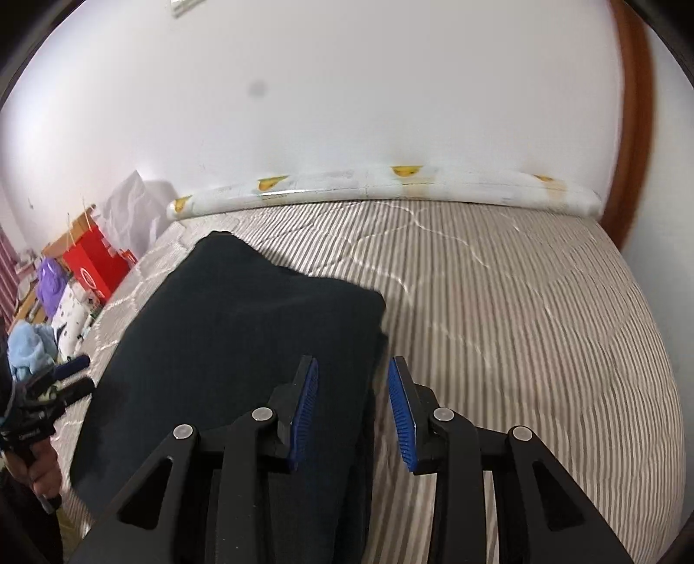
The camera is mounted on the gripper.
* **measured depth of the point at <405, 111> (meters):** 0.313
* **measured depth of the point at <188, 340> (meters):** 0.194
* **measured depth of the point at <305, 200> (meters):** 0.425
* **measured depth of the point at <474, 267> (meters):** 0.286
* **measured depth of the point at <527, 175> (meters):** 0.336
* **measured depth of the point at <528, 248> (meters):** 0.294
